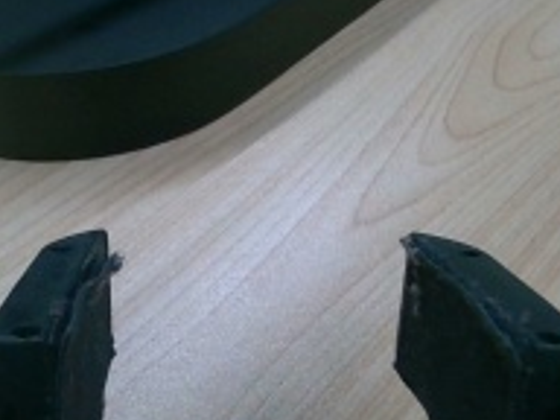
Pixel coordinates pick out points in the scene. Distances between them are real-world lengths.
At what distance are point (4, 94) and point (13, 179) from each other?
0.025 m

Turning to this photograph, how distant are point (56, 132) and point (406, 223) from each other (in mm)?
98

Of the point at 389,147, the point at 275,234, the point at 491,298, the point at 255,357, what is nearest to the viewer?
the point at 491,298

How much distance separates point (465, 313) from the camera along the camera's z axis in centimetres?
8.3

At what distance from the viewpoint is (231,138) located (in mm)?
190

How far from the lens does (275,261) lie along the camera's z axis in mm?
162

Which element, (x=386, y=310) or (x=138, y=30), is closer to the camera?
(x=386, y=310)

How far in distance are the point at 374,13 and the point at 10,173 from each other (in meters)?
0.139

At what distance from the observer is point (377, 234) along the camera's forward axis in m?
0.169

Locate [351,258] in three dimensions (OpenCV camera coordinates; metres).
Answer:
(0.018, 0.012, 0.164)

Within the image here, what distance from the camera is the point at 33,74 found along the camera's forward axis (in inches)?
6.18

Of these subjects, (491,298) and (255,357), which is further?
(255,357)

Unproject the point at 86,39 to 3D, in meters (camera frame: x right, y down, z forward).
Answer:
(-0.067, -0.059, 0.215)

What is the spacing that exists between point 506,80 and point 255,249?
0.105 meters

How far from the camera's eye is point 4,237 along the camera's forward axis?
160 mm

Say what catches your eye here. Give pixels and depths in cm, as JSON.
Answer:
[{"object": "tray wall", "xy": [59, 91], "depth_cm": 16.1}]

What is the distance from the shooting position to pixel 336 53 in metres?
0.219

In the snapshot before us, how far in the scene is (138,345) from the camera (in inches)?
5.62
